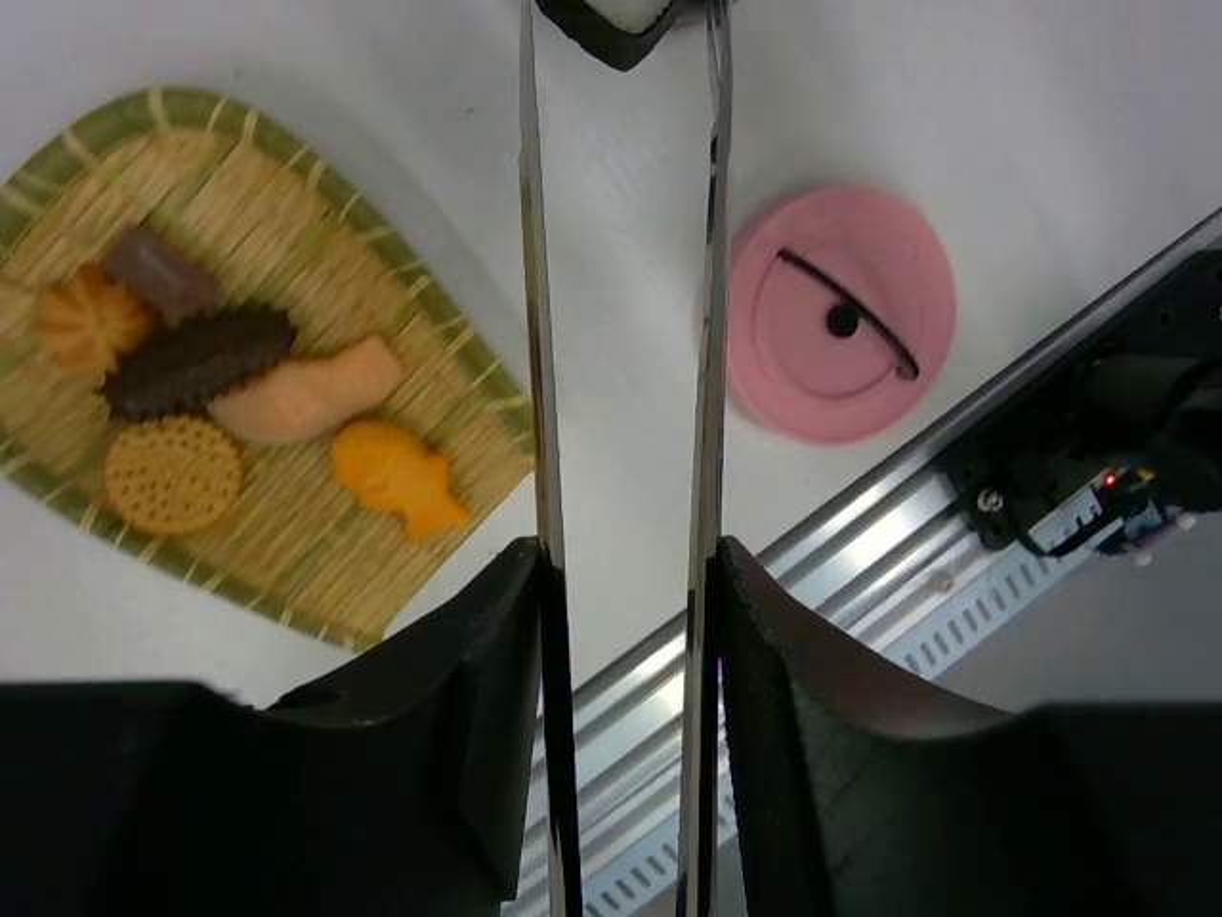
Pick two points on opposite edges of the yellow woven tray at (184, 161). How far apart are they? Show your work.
Real size ~ 16.6 cm
Edge pixels: (86, 528), (373, 208)
Apparent size = sqrt((373 - 86)**2 + (528 - 208)**2) = 430 px
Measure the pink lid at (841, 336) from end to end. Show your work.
Real size ~ 11.9 cm
Edge pixels: (841, 188), (841, 442)
Apparent size = 442 - 188 = 254 px
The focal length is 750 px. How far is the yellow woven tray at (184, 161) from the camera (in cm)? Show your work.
Distance from the camera = focal length * real size / apparent size = 750 * 16.6 / 430 = 29.0 cm
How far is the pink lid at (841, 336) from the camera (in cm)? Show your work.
Distance from the camera = focal length * real size / apparent size = 750 * 11.9 / 254 = 35.1 cm
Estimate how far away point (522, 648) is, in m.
0.110
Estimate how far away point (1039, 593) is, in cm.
44.2
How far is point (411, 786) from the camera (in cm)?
5.9
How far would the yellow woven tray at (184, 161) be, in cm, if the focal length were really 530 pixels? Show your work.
Distance from the camera = focal length * real size / apparent size = 530 * 16.6 / 430 = 20.5 cm
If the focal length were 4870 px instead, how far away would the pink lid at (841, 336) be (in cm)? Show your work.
Distance from the camera = focal length * real size / apparent size = 4870 * 11.9 / 254 = 228.2 cm
